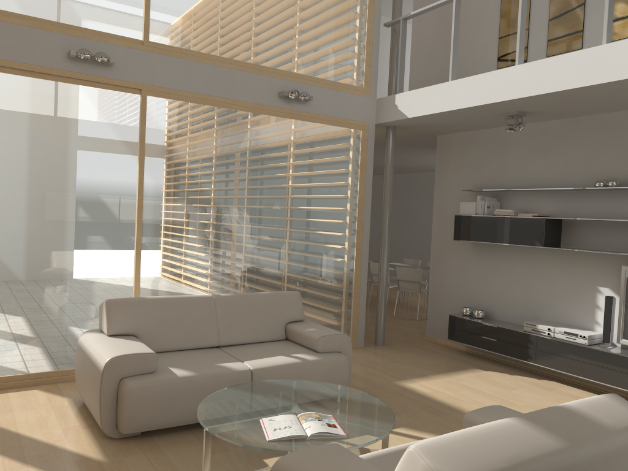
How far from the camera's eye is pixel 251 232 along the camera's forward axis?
5701 millimetres

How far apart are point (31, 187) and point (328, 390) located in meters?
3.00

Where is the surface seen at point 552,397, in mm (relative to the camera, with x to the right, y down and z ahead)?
(2198, 1491, 5017)

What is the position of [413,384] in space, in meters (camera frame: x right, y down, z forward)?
(0.95, 1.42, 5.19)

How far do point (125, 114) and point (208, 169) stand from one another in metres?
0.92

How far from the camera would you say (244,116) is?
220 inches

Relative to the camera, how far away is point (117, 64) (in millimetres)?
4869

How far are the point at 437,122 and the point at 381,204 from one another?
25.3 feet

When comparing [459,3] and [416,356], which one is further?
[416,356]

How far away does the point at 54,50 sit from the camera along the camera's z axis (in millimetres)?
4588

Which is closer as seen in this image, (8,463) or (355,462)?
(355,462)

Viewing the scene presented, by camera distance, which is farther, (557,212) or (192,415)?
(557,212)

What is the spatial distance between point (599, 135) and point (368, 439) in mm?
4073

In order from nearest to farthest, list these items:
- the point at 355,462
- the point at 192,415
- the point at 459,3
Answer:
the point at 355,462 < the point at 192,415 < the point at 459,3

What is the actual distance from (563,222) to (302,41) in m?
3.38

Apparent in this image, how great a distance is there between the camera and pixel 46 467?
322 centimetres

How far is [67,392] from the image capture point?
4523 mm

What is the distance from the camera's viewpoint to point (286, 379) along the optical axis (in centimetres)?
417

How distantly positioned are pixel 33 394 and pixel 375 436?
300 centimetres

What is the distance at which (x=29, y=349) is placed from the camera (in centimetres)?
463

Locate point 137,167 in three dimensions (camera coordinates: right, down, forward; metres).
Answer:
(-1.64, -0.63, 5.04)

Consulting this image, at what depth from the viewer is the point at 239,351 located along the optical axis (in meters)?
4.45

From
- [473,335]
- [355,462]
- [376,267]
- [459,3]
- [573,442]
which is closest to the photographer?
[573,442]
